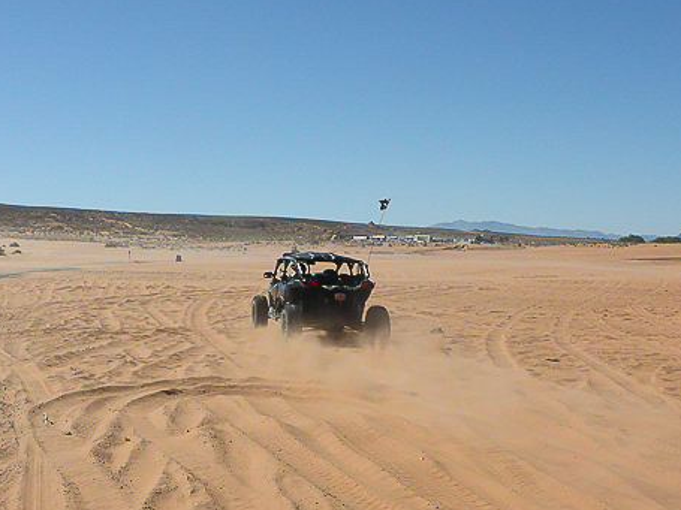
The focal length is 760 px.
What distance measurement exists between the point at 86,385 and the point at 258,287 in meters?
16.2

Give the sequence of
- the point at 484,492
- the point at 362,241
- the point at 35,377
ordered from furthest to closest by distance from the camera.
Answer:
the point at 362,241 → the point at 35,377 → the point at 484,492

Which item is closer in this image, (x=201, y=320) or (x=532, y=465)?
(x=532, y=465)

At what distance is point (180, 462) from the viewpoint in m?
6.01

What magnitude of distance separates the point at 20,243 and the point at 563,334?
220ft

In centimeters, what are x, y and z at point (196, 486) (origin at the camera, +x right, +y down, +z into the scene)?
(-106, 171, 544)

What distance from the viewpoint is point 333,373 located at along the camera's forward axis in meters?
10.3

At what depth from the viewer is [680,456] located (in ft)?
21.7

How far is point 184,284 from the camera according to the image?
25.9 meters

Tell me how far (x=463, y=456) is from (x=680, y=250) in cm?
5794

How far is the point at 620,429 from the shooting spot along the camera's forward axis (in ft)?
24.6

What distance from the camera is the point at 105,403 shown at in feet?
26.3

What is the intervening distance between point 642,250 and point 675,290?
3721cm

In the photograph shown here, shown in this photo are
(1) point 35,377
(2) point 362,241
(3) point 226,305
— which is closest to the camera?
(1) point 35,377

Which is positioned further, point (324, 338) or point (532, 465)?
point (324, 338)

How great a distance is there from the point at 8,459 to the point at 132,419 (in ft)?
4.91

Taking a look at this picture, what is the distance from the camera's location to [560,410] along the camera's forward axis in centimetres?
827

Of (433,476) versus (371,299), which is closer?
(433,476)

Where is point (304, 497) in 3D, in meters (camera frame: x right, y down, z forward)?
(-0.26, 1.73, 5.27)

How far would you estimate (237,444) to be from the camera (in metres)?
6.54

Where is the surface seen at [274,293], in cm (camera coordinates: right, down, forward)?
(-117, 72, 1351)

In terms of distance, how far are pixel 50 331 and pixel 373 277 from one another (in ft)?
65.7

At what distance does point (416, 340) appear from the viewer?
1360 centimetres
